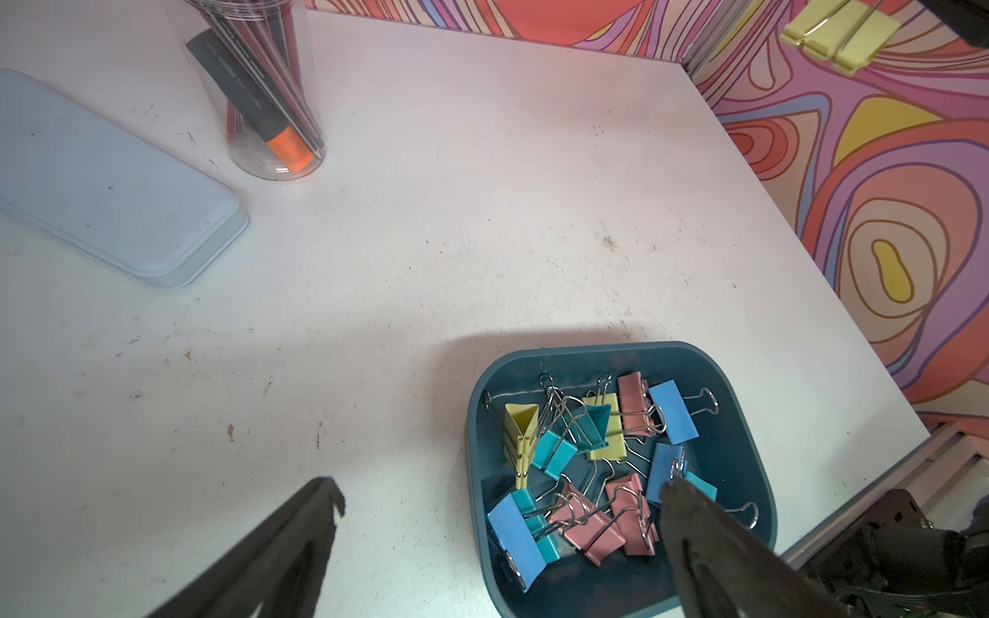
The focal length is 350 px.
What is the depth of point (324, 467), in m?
0.25
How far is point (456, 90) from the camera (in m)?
0.47
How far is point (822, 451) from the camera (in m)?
0.40
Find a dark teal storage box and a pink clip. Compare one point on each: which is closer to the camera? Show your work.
Dark teal storage box: at (623, 588), depth ≈ 23.4 cm
Pink clip: at (595, 533), depth ≈ 26.7 cm
Comparison: 23.4 < 26.7
Answer: dark teal storage box
